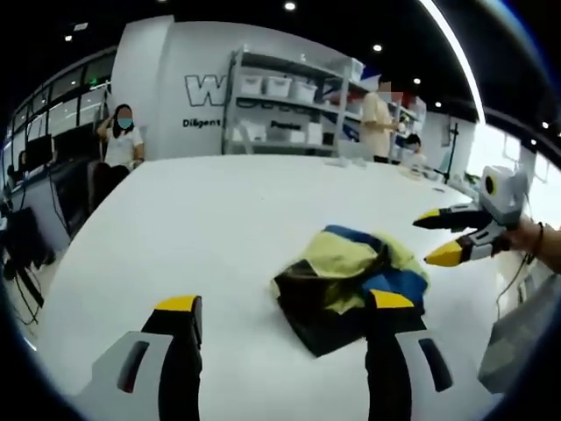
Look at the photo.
Input: Can you tell how far the surface at (267, 268) is from the camera? Give it in inches. Digits only.
Output: 9.9
Input: At what distance from the camera does the white tabletop at (210, 228) appear? Give it in inches. Digits only.
Output: 12.7
Input: How much distance separates the camera from the crumpled garment at (350, 281)? Give it in inches. Digits only.
Output: 7.3
